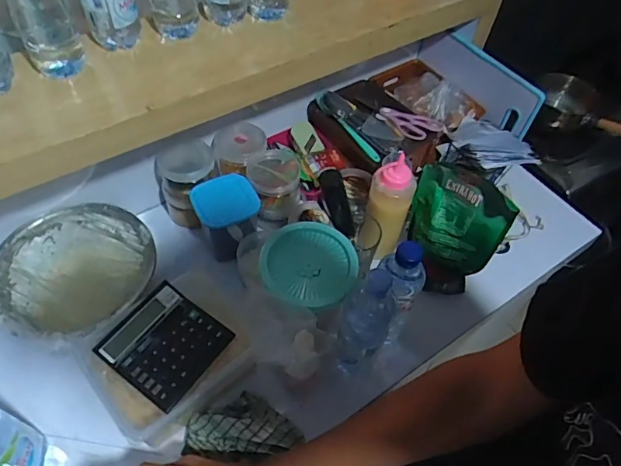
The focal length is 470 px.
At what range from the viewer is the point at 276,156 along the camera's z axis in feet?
2.673

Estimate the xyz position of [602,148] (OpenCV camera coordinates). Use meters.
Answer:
(0.741, -0.214, 1.193)

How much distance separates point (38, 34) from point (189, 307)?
0.379 meters

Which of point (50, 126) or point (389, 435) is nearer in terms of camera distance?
point (389, 435)

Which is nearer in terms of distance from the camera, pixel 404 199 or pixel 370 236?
pixel 404 199

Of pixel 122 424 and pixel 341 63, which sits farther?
pixel 341 63

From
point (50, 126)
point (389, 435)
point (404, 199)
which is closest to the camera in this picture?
point (389, 435)

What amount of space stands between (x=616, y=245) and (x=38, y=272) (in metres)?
1.716

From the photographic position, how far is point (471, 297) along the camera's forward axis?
2.683 ft

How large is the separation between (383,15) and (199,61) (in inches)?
12.06

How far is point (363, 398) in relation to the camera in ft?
2.324

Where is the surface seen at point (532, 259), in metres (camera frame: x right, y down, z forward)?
(0.415, 0.049, 0.881)

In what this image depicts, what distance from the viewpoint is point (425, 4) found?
0.783m

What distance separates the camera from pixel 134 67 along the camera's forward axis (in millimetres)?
640

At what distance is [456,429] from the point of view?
44.7cm

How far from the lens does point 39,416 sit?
2.134 feet

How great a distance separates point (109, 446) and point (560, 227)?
2.813ft

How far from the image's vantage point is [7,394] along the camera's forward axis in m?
0.665

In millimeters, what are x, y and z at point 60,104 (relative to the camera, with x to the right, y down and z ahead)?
(-318, -163, 597)

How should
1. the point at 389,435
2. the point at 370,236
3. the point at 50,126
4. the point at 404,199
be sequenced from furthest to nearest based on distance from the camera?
the point at 370,236 > the point at 404,199 > the point at 50,126 > the point at 389,435

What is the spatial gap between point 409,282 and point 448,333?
0.710ft

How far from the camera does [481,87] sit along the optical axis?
0.937 meters

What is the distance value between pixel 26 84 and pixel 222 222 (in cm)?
31.2
